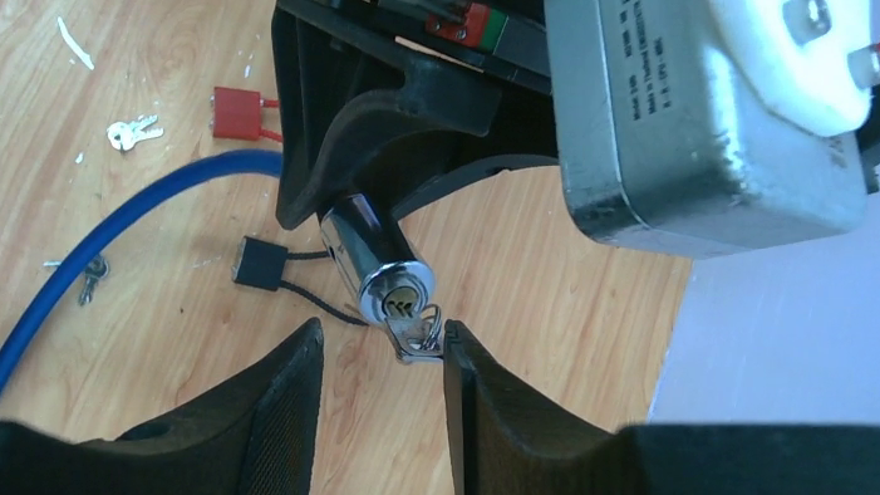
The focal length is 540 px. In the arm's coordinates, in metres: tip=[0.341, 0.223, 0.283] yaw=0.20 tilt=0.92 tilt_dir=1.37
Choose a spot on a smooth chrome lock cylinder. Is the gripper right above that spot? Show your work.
Smooth chrome lock cylinder: at (387, 278)
Where the gripper would land: (367, 327)
Gap right in the picture ~ 0.004 m
Gap up in the picture ~ 0.015 m
Picture right, in the arm's axes = (cos(yaw), sin(yaw)) = (cos(0.20), sin(0.20)) = (0.980, 0.199)
Picture up, in the arm's axes = (-sin(yaw), cos(yaw)) = (-0.199, 0.980)
Move = gap right * picture right + gap up * picture up = 0.004 * (0.980, 0.199) + 0.015 * (-0.199, 0.980) = (0.001, 0.015) m
Goal = tip + move = (0.341, 0.223) + (0.001, 0.015) = (0.342, 0.238) m
Distance to move = sqrt(0.001**2 + 0.015**2) = 0.015 m
Lined up (within 0.02 m)? 0.015 < 0.02, so yes
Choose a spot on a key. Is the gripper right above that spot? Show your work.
Key: at (96, 273)
Where the gripper would land: (367, 327)
Gap right in the picture ~ -0.085 m
Gap up in the picture ~ 0.003 m
Picture right, in the arm's axes = (cos(yaw), sin(yaw)) = (cos(0.20), sin(0.20)) = (0.980, 0.199)
Picture up, in the arm's axes = (-sin(yaw), cos(yaw)) = (-0.199, 0.980)
Move = gap right * picture right + gap up * picture up = -0.085 * (0.980, 0.199) + 0.003 * (-0.199, 0.980) = (-0.084, -0.014) m
Goal = tip + move = (0.341, 0.223) + (-0.084, -0.014) = (0.257, 0.209) m
Distance to move = sqrt((-0.084)**2 + (-0.014)**2) = 0.085 m
Lined up (within 0.02 m)? 0.085 >= 0.02, so no
